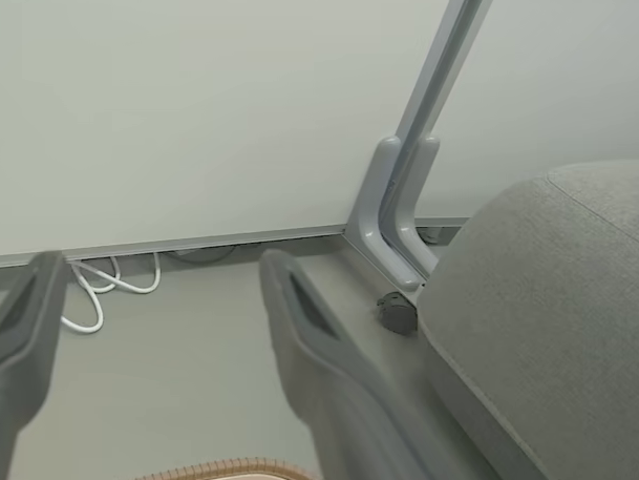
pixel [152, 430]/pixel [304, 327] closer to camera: Pixel [304, 327].
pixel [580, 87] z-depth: 986 millimetres.
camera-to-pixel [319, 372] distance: 78 millimetres.
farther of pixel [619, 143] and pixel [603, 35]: Pixel [619, 143].
